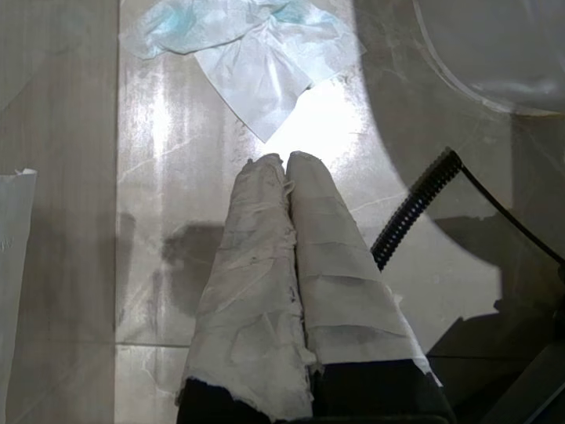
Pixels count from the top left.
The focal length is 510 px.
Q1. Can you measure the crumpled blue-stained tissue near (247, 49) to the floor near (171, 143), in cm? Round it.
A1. approx. 14 cm

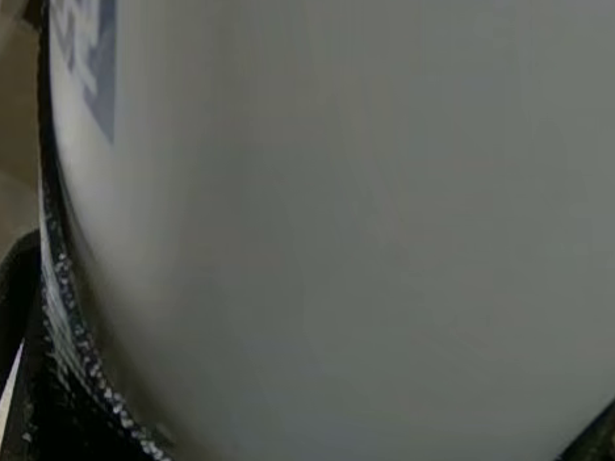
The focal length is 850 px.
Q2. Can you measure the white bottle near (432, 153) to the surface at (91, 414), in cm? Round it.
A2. approx. 4 cm

